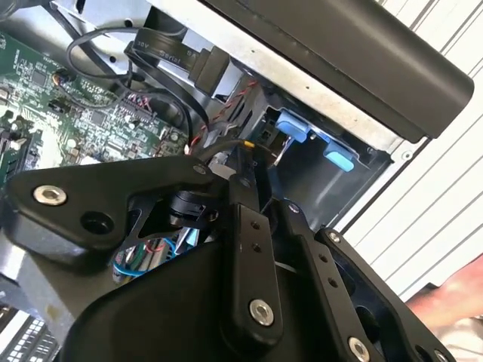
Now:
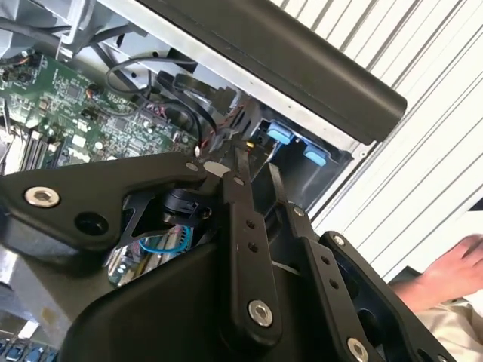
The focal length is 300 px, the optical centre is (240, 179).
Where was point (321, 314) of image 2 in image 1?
on the gripper
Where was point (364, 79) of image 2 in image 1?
[415, 48]
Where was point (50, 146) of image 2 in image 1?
[12, 144]
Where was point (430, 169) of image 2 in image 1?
[461, 173]
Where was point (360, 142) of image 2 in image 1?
[404, 139]
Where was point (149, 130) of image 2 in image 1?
[131, 126]
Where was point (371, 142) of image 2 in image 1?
[420, 140]
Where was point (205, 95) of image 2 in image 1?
[180, 61]
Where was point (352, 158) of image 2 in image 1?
[392, 161]
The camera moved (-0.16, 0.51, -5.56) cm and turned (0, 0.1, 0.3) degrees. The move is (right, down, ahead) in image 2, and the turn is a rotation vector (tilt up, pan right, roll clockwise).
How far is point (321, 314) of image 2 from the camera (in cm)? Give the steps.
In image 1: it moves with the camera, so can't triangulate
Depth by eye ≈ 7.5 cm
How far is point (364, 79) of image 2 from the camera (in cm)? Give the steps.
In image 1: (415, 48)
Lens distortion: small
Corrected for the turn = (415, 48) rotated by (0, -0.1, -0.3) degrees = (414, 47)
Disparity in x = 414 − 364 = 50 px
Pixels from centre = 414 − 240 = 174 px
Depth = (focal length × move right − pixels from centre × move ahead) / disparity = (300 × (-0.16) − 174 × (-5.56)) / 50 = (-48 − (-967.44)) / 50 = 919.44 / 50 = 18.4 cm
